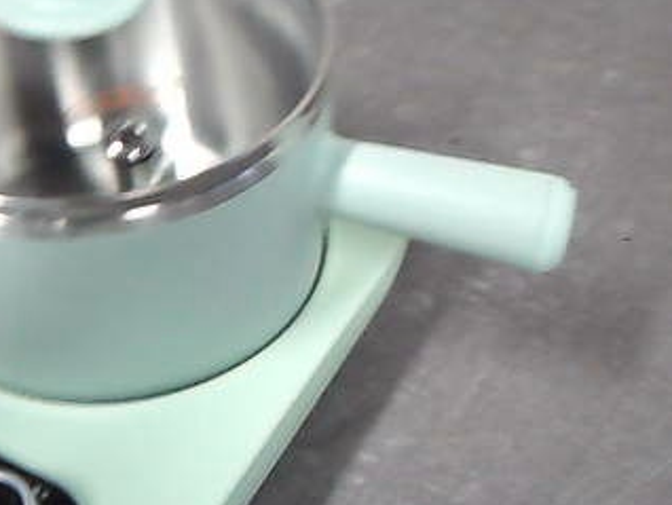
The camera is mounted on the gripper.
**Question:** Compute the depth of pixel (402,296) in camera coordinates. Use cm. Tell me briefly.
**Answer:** Seen from the camera, pixel (402,296) lies at a depth of 42.6 cm.

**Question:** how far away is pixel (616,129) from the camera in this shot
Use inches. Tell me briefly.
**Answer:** The distance from the camera to pixel (616,129) is 20.0 in.

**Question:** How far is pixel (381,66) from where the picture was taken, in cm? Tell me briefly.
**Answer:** The range from the camera to pixel (381,66) is 54.1 cm.

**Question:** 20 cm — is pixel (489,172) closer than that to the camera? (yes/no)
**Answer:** No.

